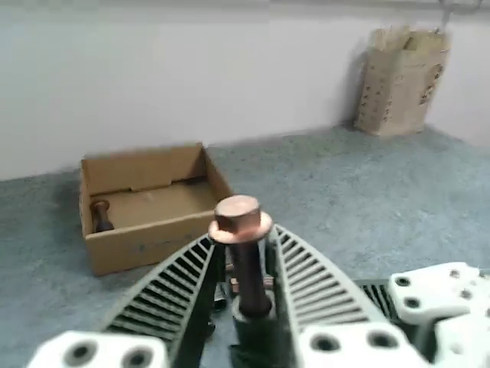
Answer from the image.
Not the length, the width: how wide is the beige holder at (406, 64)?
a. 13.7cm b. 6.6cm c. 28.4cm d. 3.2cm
a. 13.7cm
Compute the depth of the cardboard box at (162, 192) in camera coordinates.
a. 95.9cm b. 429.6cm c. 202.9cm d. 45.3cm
d. 45.3cm
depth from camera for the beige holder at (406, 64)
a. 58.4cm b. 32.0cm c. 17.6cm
a. 58.4cm
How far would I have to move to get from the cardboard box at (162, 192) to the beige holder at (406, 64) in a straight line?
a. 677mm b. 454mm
b. 454mm
